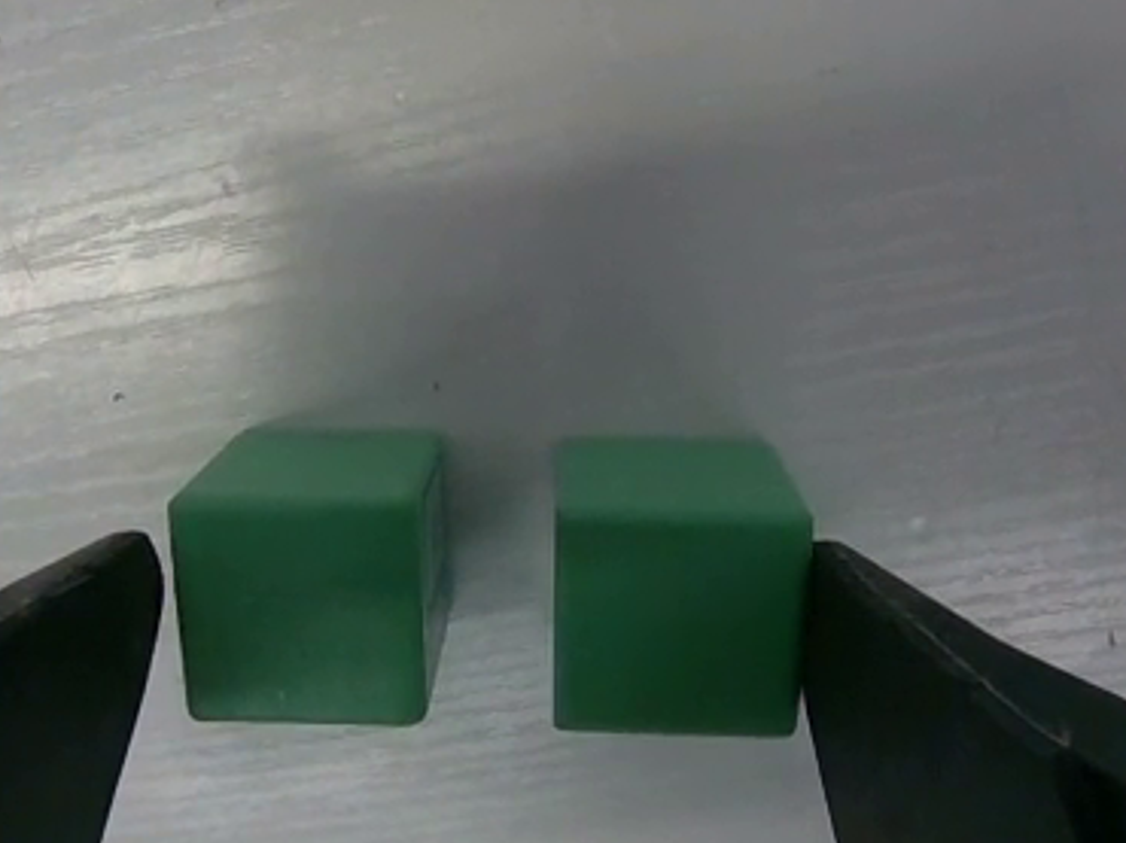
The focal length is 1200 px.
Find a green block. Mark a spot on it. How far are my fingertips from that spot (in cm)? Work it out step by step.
Where the fingertips would meet: pixel (469, 567), depth ≈ 14.9 cm
Green block: pixel (683, 531), depth ≈ 13.9 cm
Forward = object depth − fingertip depth = 13.9 − 14.9 = -1.0 cm
Right of the fingertips ≈ 2.5 cm
Down from the fingertips ≈ -0.6 cm
Straight-line distance = √(forward² + right² + down²) = √((-1.0)² + 2.5² + (-0.6)²) = 2.8 cm
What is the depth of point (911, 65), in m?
0.150
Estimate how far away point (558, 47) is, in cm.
15.1
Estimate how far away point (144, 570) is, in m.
0.146
